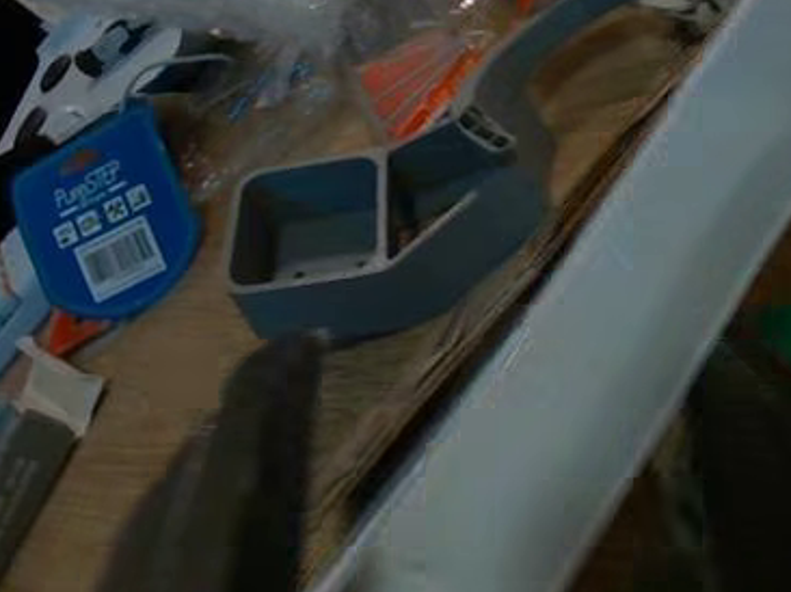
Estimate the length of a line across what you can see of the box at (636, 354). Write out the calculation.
Real size ~ 1.9 cm
Edge pixels: (540, 292), (689, 389)
Size in the image = sqrt((689 - 540)**2 + (389 - 292)**2) = 178 px
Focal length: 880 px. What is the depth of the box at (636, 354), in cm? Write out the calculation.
Distance from the camera = focal length * real size / size in the image = 880 * 1.9 / 178 = 9.4 cm
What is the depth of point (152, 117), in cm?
40.4
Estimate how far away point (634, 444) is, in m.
0.093
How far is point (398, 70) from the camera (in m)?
0.315
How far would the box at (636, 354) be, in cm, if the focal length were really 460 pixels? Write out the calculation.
Distance from the camera = focal length * real size / size in the image = 460 * 1.9 / 178 = 4.9 cm
